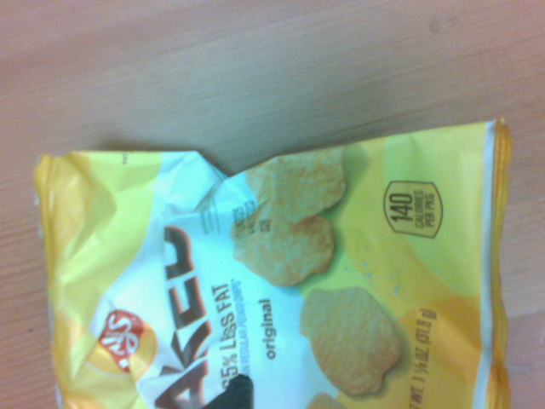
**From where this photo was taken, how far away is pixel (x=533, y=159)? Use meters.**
0.175 m

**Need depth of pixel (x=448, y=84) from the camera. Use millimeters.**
175 mm

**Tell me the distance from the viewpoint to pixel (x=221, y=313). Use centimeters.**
16.2 cm

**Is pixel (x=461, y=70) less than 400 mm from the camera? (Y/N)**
Y

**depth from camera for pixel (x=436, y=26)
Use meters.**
0.170 m

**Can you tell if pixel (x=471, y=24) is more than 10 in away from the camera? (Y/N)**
N

